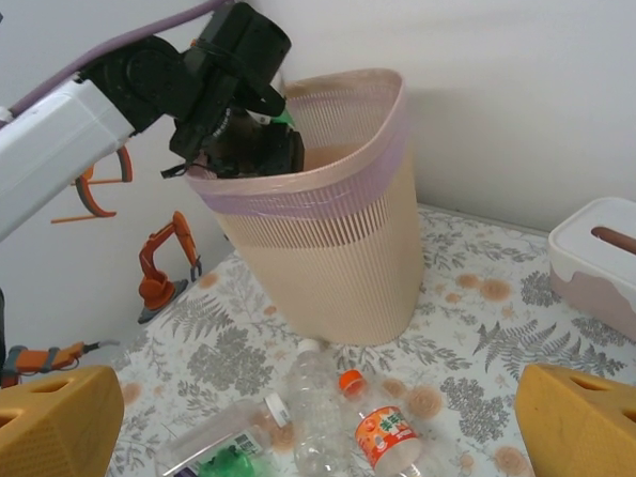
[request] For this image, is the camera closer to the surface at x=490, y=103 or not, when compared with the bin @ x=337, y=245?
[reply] no
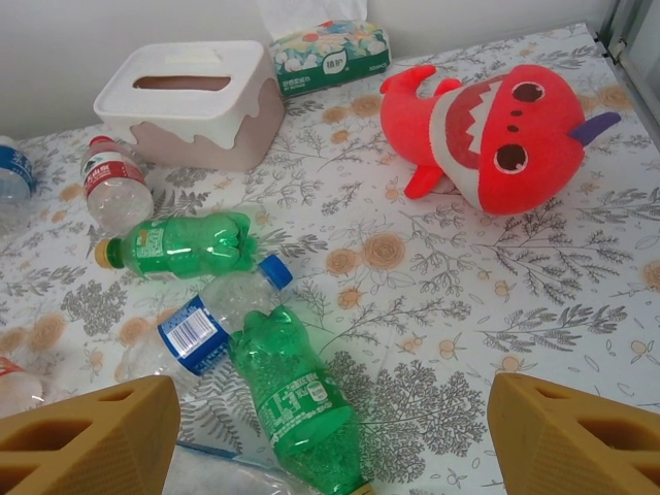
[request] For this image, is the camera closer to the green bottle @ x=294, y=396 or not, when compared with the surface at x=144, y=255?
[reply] yes
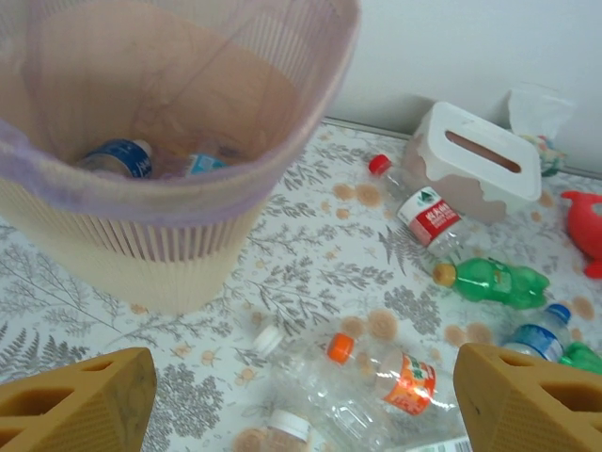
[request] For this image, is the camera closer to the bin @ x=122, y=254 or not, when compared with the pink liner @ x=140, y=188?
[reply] no
